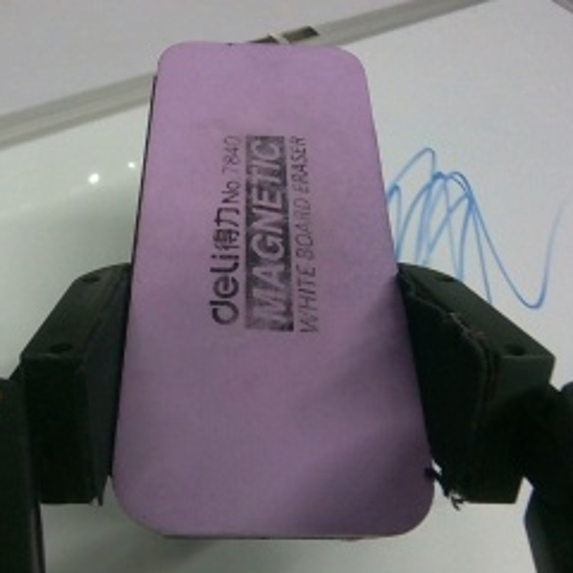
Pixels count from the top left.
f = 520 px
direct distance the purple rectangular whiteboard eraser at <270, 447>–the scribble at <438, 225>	16 cm
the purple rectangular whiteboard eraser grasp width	4 cm
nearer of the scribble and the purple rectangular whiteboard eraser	the purple rectangular whiteboard eraser
